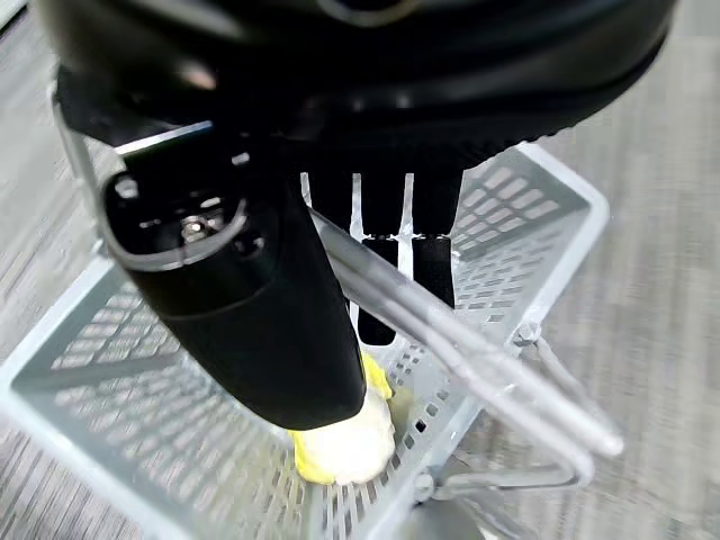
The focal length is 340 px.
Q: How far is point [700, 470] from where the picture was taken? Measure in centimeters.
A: Roughly 46.9 centimeters
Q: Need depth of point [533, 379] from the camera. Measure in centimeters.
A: Roughly 10.1 centimeters
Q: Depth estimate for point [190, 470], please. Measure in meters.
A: Roughly 0.224 meters
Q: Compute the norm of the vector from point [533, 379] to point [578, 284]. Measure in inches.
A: Roughly 24.0 inches
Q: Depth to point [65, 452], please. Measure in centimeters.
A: Roughly 19.4 centimeters
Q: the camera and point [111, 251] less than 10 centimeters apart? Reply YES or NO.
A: YES
